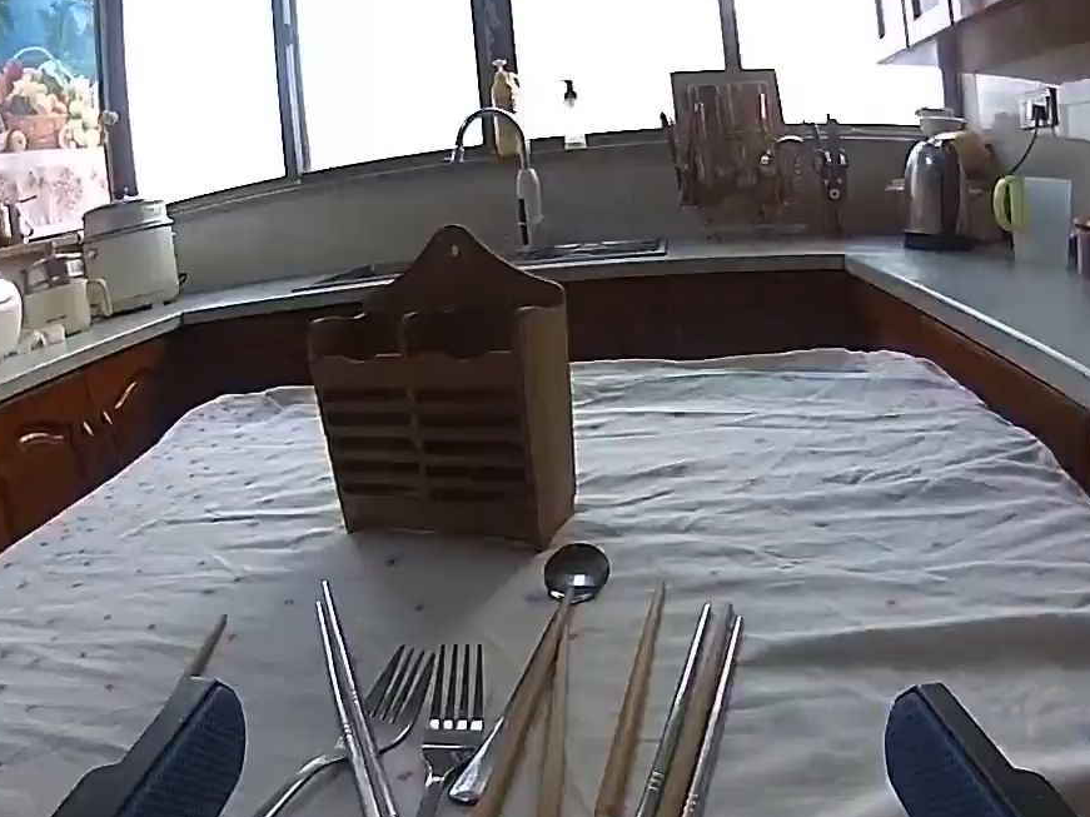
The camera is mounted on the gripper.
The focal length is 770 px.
distance from camera to the spoon seen at (576, 572) (cm): 39.3
the wooden holder seen at (443, 390) est. width (cm): 15.7
nearer the camera, the kettle seen at (936, 177) or the rice cooker seen at (130, 238): kettle
